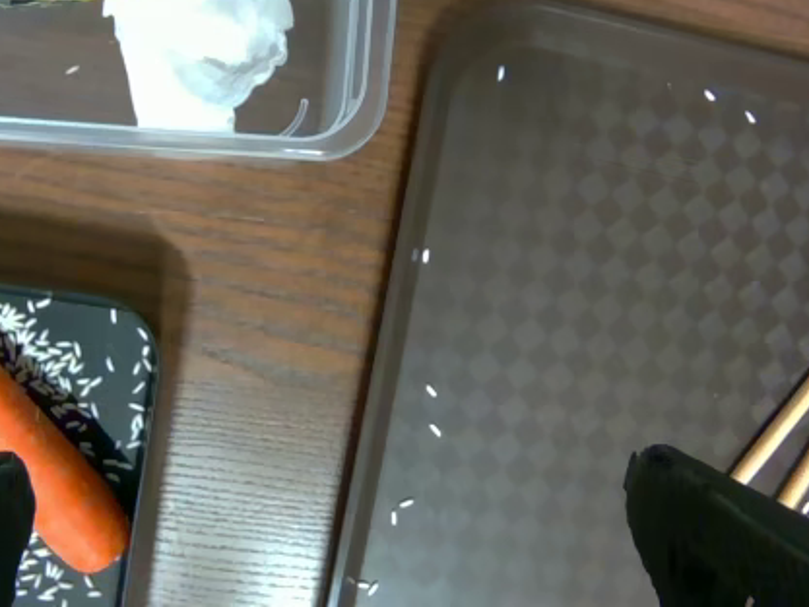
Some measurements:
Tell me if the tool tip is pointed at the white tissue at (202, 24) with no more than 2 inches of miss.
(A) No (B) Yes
A
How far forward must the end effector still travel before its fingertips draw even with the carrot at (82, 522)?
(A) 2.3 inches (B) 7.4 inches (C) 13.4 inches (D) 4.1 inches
D
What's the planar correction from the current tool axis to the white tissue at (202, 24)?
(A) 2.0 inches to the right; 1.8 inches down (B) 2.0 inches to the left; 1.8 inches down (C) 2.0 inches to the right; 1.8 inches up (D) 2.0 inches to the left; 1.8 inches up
D
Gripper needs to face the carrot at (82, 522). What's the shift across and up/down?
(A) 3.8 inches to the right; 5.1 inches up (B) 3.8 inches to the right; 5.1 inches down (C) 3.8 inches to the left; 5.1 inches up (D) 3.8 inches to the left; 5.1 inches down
D
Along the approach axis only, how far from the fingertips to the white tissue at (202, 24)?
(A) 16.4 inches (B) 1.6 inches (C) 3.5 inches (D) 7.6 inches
D
